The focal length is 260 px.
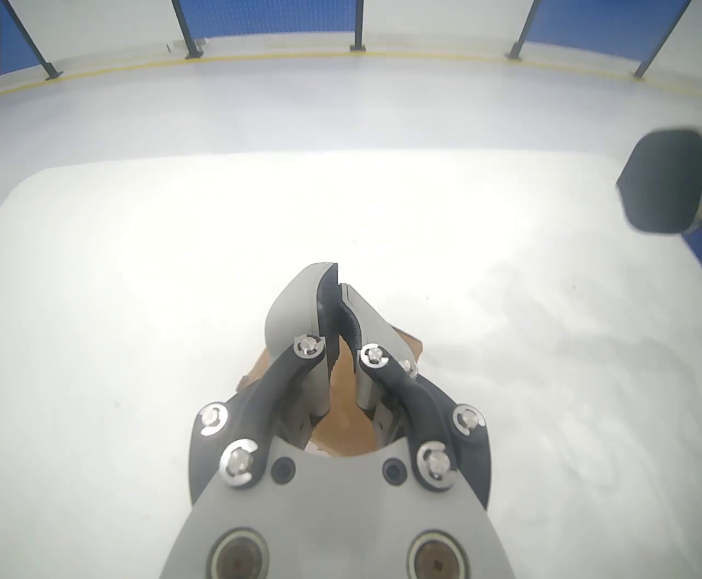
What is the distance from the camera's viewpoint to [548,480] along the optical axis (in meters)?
0.20

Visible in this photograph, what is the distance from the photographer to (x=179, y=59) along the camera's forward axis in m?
2.23

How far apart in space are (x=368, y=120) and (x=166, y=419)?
1.98m

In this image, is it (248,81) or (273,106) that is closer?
(273,106)

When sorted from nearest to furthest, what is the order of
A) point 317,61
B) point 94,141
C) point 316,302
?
1. point 316,302
2. point 94,141
3. point 317,61

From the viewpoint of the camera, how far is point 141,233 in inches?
12.44

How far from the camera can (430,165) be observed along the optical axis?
0.39m

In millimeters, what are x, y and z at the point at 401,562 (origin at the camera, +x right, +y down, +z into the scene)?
(11, 50, 45)

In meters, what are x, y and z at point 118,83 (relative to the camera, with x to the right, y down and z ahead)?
(-1.878, -1.745, 2.026)

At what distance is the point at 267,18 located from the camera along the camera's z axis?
2063 millimetres

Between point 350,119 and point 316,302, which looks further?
point 350,119

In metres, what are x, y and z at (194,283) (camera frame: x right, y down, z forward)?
(-0.159, -0.007, 0.282)

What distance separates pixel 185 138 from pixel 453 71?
7.230ft

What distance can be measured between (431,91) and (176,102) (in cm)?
191.2

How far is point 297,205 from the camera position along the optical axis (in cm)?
34.2

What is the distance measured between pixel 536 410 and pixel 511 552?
4.32 inches

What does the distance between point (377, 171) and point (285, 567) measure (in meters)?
0.41

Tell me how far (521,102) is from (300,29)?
193.4 cm

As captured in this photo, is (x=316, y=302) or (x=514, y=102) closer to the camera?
(x=316, y=302)

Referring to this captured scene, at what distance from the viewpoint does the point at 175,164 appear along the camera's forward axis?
380 mm

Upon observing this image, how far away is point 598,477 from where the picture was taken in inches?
7.67

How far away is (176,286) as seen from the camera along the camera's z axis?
28.0cm

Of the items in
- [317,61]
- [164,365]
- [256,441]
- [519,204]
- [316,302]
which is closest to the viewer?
[256,441]
